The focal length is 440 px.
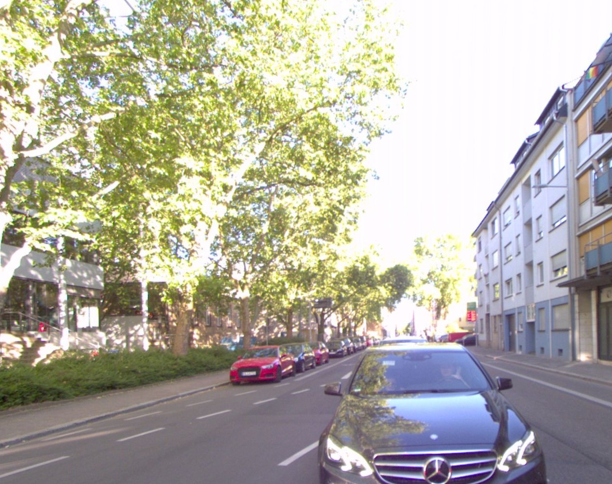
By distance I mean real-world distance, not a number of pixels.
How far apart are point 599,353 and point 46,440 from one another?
744 inches

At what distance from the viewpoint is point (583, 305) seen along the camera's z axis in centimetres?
1841

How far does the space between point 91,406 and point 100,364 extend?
3493 millimetres

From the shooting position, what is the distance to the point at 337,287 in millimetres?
46742

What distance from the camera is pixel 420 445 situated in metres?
2.95

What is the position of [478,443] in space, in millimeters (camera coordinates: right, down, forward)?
(1325, 1529, 2968)

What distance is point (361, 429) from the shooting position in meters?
3.46

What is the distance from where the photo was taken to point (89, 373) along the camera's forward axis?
14144 millimetres

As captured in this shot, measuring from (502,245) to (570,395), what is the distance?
87.0ft

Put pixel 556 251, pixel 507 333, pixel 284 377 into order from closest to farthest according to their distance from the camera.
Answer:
pixel 284 377 → pixel 556 251 → pixel 507 333

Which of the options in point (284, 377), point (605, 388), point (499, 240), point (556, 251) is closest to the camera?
point (605, 388)

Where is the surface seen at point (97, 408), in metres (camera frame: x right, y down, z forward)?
(-5.22, 4.32, 11.84)

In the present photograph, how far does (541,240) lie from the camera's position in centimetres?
2453

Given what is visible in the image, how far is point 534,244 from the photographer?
2592 centimetres

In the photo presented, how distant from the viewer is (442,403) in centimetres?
397

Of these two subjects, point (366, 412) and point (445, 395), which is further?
point (445, 395)

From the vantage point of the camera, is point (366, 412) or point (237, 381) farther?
point (237, 381)

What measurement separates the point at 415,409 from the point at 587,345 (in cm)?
1884

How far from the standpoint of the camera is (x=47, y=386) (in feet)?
40.4

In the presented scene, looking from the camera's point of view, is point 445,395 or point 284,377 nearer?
point 445,395

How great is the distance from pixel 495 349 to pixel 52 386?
32835 millimetres

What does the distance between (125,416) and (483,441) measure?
10312mm

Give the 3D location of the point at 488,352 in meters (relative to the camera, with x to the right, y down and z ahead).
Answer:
(15.03, 8.77, 32.86)
